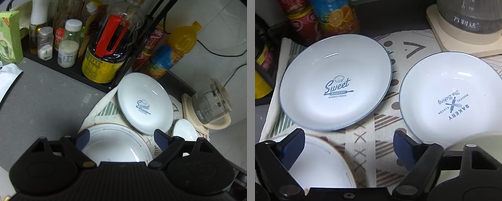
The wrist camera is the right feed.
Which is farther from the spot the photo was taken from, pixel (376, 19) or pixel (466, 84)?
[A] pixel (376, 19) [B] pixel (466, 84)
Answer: A
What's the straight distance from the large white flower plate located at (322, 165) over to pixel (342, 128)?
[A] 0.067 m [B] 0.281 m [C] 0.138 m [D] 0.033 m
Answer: A
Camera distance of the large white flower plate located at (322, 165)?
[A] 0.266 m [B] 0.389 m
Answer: A
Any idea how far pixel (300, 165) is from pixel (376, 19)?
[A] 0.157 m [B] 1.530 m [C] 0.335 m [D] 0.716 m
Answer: C
